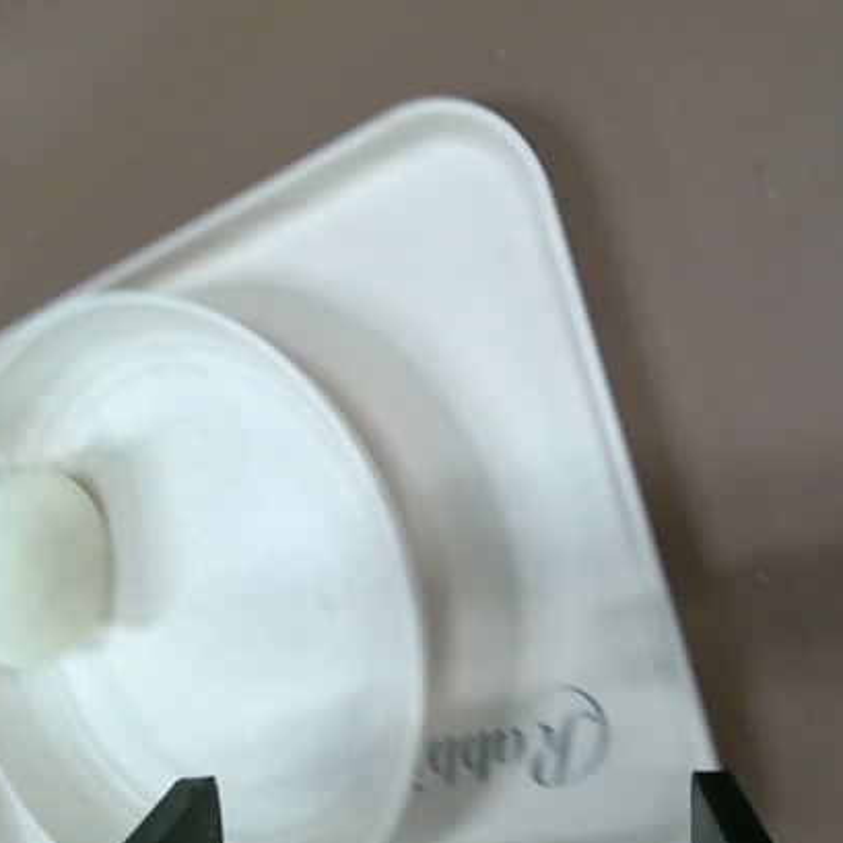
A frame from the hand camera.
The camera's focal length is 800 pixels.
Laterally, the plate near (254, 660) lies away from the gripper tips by 7.1 centimetres to the left.
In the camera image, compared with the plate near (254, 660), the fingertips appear lower.
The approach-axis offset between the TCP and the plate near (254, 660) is 9.4 centimetres.
